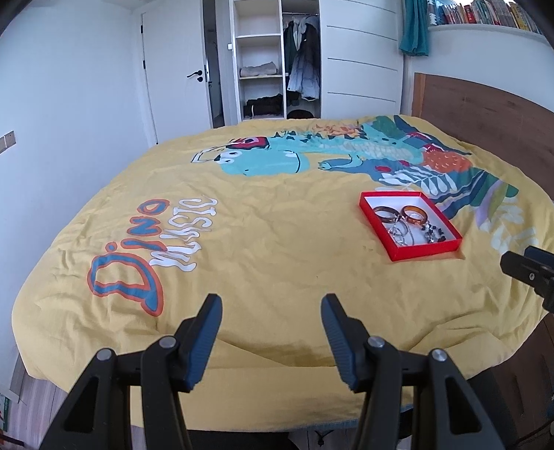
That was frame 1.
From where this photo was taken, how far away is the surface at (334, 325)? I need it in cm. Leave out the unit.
8.9

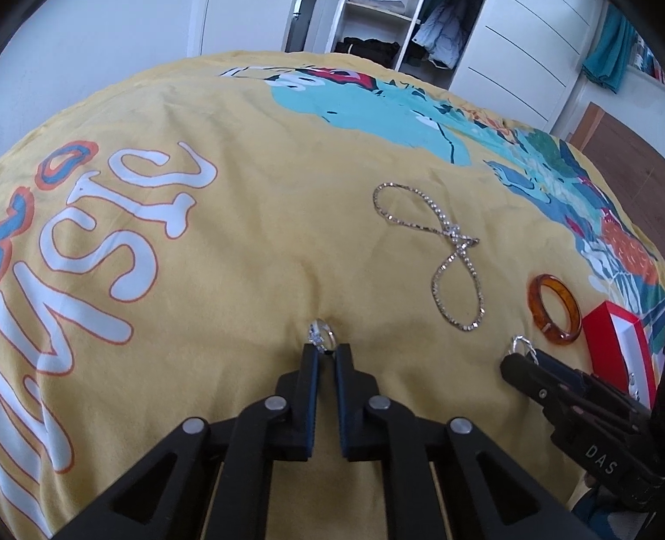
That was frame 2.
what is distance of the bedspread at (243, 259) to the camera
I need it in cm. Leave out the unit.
13.4

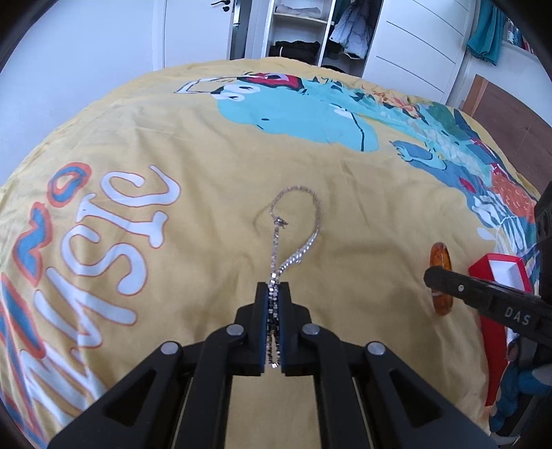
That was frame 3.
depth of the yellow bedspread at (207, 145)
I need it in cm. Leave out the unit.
24.9

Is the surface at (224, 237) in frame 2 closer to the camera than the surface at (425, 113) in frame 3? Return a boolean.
True

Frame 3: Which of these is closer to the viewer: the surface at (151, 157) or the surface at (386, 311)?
surface at (386, 311)

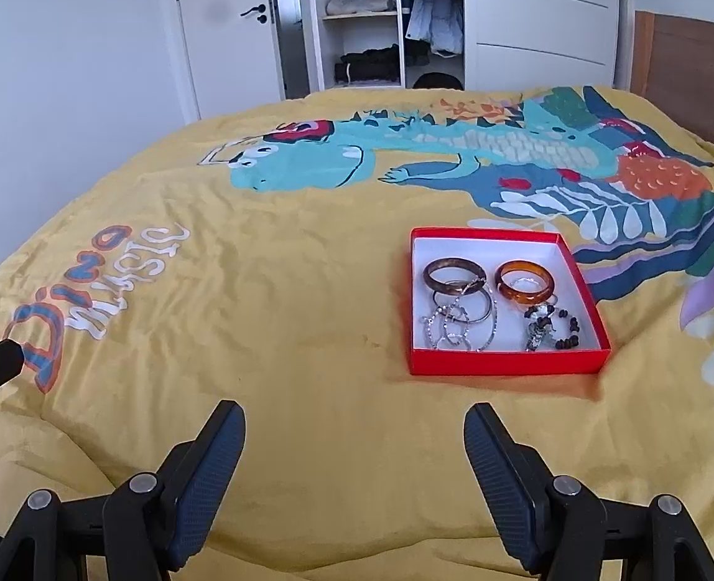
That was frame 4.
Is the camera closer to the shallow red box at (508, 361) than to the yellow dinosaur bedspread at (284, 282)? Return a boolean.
True

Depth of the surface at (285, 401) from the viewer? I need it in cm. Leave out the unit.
34.2

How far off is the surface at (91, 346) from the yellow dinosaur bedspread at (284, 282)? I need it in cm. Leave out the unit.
27.1

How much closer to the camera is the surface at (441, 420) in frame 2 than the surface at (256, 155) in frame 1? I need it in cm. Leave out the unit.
75.4

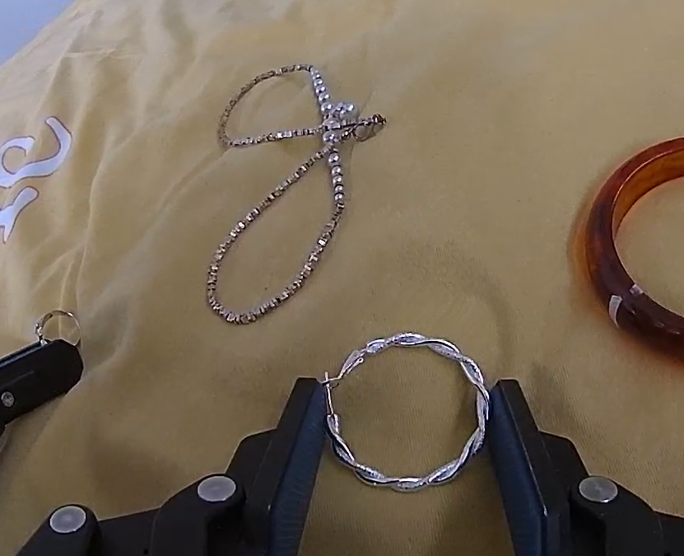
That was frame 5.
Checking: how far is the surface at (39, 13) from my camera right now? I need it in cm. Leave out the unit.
130.1

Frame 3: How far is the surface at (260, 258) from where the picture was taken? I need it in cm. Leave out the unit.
16.9

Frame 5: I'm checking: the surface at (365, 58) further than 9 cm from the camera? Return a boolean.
True

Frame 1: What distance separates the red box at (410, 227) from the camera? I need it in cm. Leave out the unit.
48.5

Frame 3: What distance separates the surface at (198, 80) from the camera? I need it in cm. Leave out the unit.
47.2

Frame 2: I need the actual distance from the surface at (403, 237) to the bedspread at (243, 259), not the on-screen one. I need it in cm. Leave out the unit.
10.6

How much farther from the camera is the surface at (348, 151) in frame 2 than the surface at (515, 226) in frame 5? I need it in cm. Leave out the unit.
9.9

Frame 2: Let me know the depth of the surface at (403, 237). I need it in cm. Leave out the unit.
17.8

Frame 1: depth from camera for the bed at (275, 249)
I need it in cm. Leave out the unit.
43.8

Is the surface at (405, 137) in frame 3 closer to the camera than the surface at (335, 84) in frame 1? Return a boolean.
True

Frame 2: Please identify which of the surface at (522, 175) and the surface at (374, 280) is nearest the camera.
surface at (374, 280)

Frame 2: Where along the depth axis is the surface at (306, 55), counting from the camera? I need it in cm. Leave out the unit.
71.2

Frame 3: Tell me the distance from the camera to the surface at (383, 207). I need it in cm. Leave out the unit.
22.7

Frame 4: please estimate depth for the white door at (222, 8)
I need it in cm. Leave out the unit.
168.2

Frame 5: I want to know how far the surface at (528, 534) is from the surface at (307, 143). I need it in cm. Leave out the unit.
15.3

